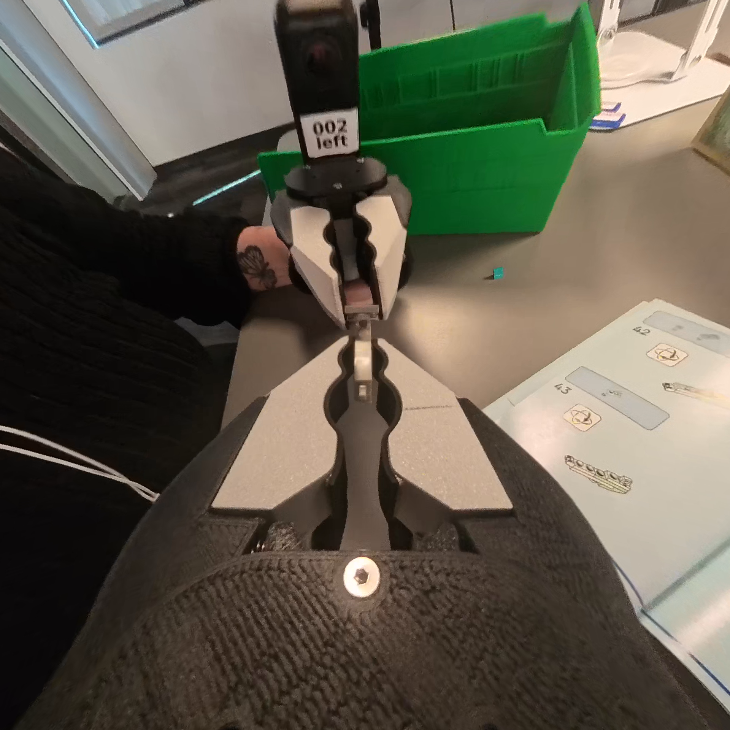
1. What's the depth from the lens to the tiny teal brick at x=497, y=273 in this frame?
281 millimetres
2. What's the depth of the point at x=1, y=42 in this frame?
1774 millimetres
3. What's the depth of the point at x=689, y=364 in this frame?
196 millimetres
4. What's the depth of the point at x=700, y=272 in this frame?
241 millimetres
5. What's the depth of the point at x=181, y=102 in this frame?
2277 millimetres
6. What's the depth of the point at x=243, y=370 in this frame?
301 millimetres
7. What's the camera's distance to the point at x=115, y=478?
188 millimetres
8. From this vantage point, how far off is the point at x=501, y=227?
304 millimetres
